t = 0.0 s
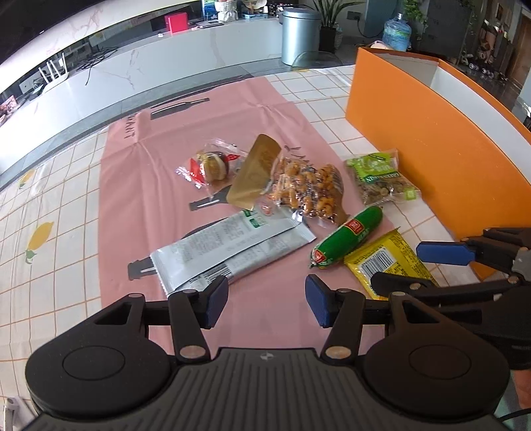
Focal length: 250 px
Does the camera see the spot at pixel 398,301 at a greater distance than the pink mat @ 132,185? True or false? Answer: false
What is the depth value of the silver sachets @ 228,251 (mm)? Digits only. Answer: 203
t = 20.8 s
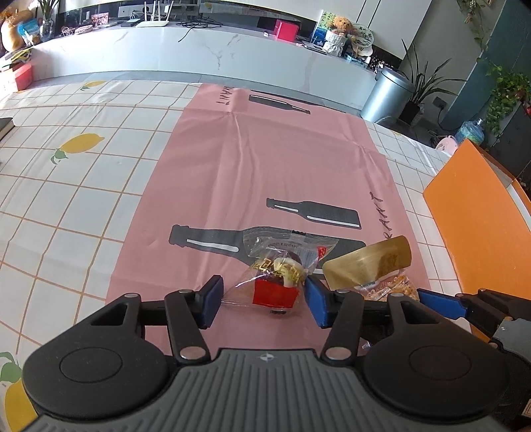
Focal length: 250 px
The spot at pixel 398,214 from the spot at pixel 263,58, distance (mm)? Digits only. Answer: 1410
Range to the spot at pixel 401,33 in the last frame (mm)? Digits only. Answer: 1228
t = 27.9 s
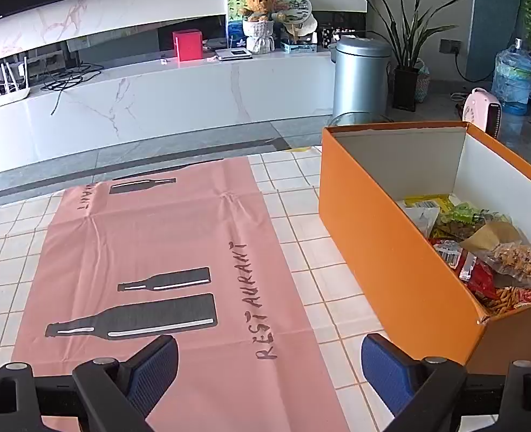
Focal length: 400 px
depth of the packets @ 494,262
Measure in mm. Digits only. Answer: 351
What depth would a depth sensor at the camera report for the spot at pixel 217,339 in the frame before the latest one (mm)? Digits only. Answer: 146
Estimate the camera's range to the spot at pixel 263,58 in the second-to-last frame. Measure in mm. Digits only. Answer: 1263
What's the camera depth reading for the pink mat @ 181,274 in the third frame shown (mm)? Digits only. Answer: 418
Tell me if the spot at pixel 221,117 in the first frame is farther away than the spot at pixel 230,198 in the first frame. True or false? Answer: true
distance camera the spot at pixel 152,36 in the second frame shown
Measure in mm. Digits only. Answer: 1042
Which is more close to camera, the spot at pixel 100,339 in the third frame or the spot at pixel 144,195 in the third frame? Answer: spot at pixel 100,339 in the third frame
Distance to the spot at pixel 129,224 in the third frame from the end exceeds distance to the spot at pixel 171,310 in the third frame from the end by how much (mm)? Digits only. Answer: 149
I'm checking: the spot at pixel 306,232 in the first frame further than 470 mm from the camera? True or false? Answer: false
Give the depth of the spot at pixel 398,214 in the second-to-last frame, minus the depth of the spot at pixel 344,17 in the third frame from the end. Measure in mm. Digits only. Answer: -1302
